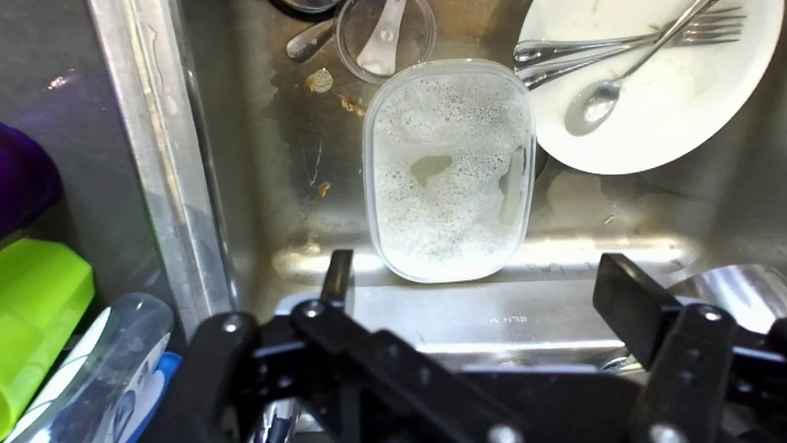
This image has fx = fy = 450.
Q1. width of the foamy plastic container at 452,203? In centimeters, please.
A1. Just about 15.6 centimeters.

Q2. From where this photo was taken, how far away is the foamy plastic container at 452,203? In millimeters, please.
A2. Roughly 421 millimeters from the viewpoint.

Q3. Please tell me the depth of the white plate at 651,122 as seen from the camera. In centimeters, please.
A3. It's roughly 42.7 centimeters from the lens.

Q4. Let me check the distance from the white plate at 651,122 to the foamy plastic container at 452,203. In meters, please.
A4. Straight line: 0.204 meters.

